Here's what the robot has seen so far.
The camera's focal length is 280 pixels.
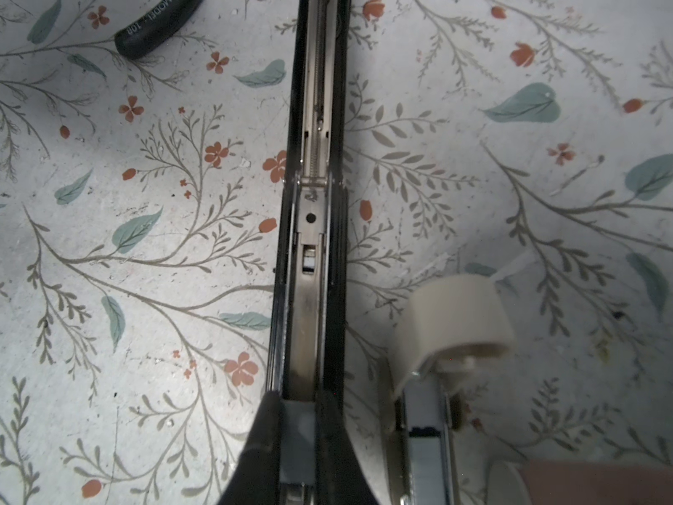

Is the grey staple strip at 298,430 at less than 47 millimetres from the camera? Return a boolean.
false
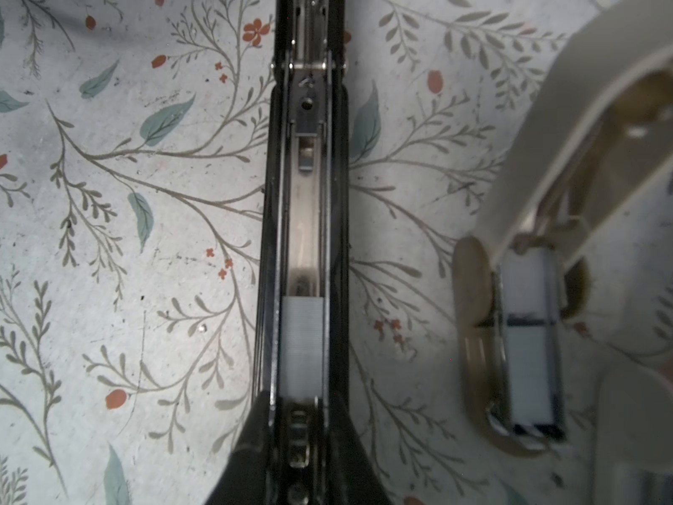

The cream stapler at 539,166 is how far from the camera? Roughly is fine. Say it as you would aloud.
sixty-four millimetres
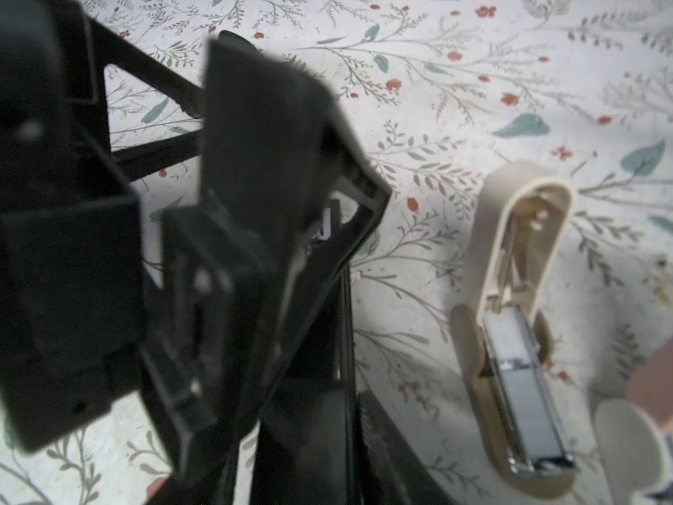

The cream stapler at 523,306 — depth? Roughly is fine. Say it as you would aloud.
one hundred twenty-five millimetres
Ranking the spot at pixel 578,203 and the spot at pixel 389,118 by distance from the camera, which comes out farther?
the spot at pixel 389,118
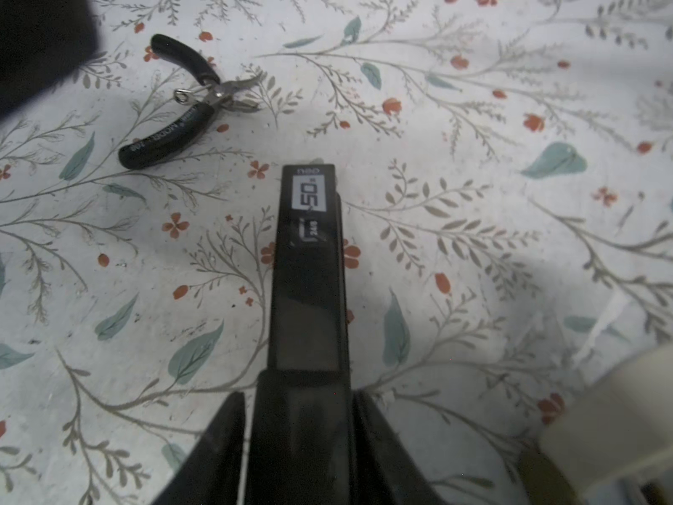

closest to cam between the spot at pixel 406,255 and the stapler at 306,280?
the stapler at 306,280
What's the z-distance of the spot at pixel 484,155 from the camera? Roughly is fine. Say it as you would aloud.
one hundred sixty-six millimetres
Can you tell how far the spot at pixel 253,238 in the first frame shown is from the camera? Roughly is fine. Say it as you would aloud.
one hundred thirty-nine millimetres
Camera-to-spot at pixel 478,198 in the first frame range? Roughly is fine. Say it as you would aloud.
one hundred forty-four millimetres
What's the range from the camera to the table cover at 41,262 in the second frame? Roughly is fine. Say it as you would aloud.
one hundred twenty millimetres
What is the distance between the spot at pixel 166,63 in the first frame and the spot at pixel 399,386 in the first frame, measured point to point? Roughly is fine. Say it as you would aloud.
one hundred ninety-one millimetres
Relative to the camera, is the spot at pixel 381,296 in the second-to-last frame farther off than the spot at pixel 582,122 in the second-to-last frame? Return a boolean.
false
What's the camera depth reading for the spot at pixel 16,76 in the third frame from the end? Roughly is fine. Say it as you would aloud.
one hundred thirty millimetres
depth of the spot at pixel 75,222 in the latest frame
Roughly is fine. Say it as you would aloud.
one hundred forty-five millimetres
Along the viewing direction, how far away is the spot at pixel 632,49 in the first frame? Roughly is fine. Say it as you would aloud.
one hundred fifty-two millimetres
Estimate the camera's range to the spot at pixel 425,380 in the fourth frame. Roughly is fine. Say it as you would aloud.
one hundred twenty-nine millimetres
